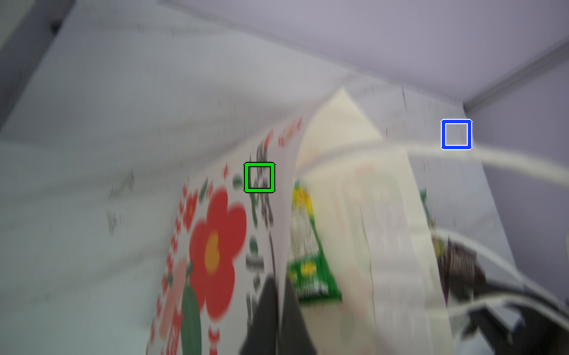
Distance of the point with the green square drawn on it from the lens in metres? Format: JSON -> {"result_m": 0.122}
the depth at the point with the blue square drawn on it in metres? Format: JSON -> {"result_m": 0.643}
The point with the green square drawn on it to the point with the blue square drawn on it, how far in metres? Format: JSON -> {"result_m": 0.791}
